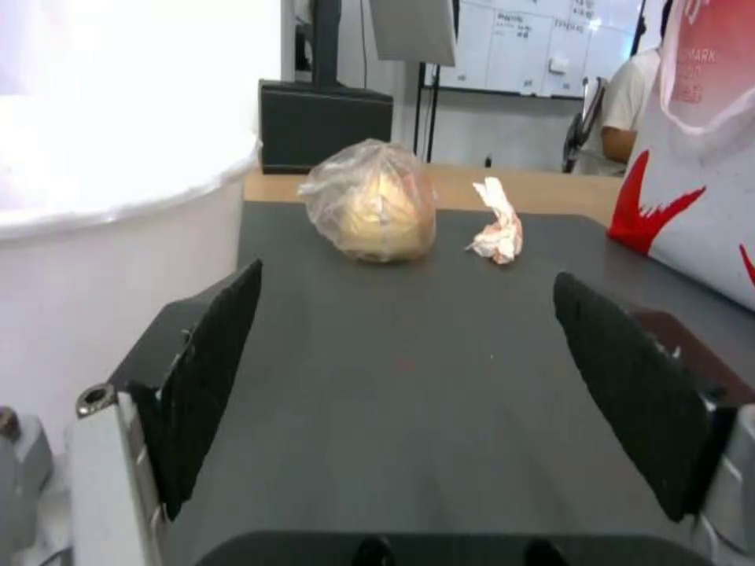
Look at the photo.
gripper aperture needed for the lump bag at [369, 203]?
10.7 cm
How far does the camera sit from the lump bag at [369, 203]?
32.1 cm
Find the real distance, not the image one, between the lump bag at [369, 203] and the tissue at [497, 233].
13.8 cm
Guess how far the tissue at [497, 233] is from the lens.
37.7 cm
